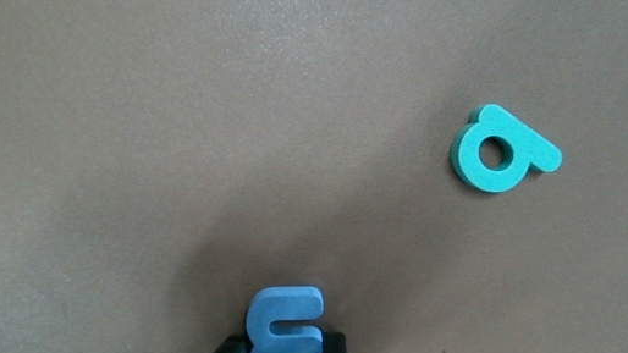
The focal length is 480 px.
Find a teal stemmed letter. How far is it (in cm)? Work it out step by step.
Pixel: (503, 148)
Edges: (479, 190), (526, 125)
Apparent size = sqrt((526 - 479)^2 + (190 - 125)^2) = 80 px
Actual size: about 2.5 cm
Distance from the camera = focal length * actual size / apparent size = 480 * 2.5 / 80 = 15.0 cm
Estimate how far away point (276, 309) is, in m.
0.147
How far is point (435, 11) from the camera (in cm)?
14.8
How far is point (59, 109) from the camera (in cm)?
14.0
